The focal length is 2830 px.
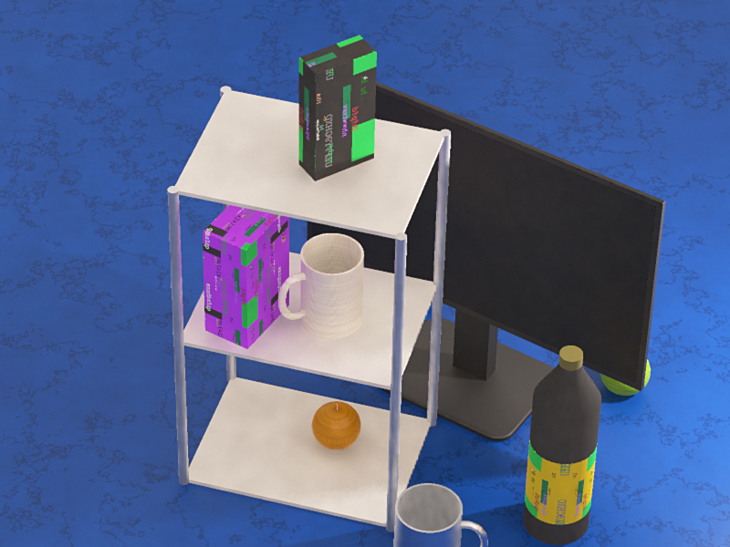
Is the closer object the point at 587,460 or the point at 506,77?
the point at 587,460

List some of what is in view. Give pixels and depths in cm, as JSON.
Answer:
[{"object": "mug", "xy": [328, 286], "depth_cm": 359.7}, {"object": "box", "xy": [244, 273], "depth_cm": 355.5}]

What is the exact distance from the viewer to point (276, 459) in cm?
385.6

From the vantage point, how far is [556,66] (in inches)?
177.89

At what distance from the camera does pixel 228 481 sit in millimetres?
3822

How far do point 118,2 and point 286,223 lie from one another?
1130mm

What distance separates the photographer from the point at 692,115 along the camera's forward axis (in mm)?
4432

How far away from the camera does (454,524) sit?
363.6cm

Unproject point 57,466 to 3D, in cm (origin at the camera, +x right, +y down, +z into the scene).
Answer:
(-41.9, 26.3, 384.6)

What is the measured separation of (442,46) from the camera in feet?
14.928

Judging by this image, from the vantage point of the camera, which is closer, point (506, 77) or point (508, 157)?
point (508, 157)

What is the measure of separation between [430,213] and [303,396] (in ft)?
1.090

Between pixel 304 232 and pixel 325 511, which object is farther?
pixel 304 232

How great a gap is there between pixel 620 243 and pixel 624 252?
1.4 centimetres

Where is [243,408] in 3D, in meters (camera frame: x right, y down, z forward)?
(-0.169, 0.188, 3.926)

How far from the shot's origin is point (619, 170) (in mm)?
4330

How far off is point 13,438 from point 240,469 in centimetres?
32.0

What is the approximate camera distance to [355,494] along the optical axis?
3.809 m
